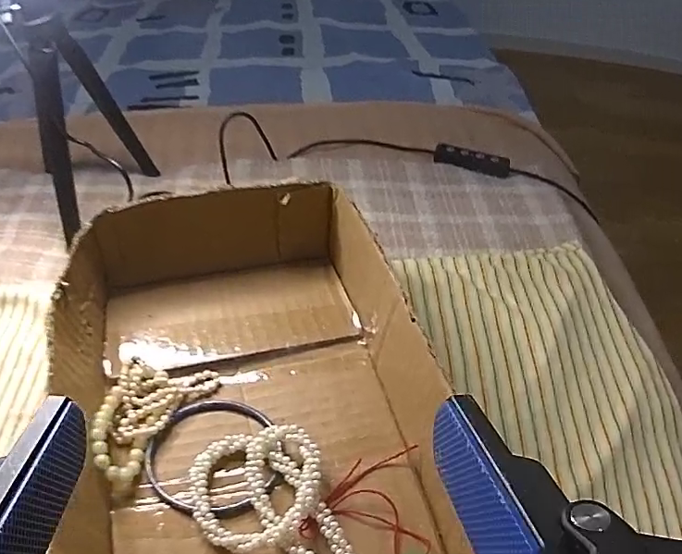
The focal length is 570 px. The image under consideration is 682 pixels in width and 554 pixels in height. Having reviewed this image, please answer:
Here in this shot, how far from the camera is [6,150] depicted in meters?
0.502

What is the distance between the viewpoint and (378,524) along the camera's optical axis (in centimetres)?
25.5

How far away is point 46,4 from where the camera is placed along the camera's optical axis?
33.8 cm

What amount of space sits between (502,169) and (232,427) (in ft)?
1.083

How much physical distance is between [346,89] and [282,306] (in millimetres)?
371

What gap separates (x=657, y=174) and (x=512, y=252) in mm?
1013

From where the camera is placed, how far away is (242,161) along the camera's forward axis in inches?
19.28

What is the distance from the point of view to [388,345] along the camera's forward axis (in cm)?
30.8

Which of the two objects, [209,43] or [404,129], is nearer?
[404,129]

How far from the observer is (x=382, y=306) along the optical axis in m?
0.313

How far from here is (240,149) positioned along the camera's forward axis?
0.507 m

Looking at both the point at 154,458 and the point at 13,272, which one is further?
the point at 13,272

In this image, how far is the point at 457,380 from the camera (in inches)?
12.75

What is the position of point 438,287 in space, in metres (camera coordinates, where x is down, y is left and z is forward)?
(0.007, -0.065, 0.376)

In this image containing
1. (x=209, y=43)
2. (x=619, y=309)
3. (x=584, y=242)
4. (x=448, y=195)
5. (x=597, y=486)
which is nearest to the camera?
(x=597, y=486)

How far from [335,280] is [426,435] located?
13.9 centimetres

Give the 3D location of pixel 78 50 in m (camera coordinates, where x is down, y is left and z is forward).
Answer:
(-0.174, 0.197, 0.376)

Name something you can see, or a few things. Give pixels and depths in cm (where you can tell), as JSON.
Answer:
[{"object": "white pearl necklace", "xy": [272, 489]}, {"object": "black tripod", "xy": [51, 106], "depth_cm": 36.6}, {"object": "cream bead strand", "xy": [138, 406]}, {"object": "dark bangle", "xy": [170, 475]}, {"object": "open cardboard box", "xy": [369, 277], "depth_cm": 32.9}]
